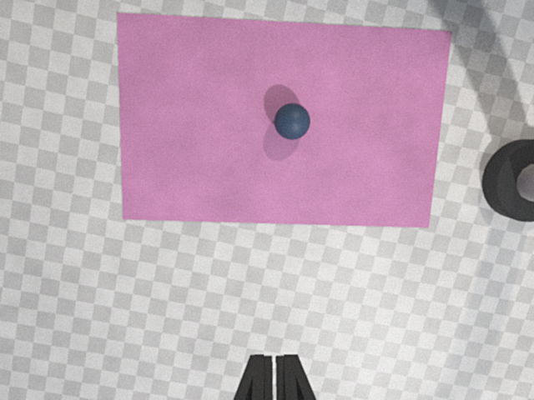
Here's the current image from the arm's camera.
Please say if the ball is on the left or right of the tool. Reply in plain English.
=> Right, I think.
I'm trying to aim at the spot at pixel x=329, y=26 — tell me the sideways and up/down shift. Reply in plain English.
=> Go 2.4 inches to the right and 2.7 inches up.
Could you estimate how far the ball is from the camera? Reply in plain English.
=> 14.2 inches from the camera.
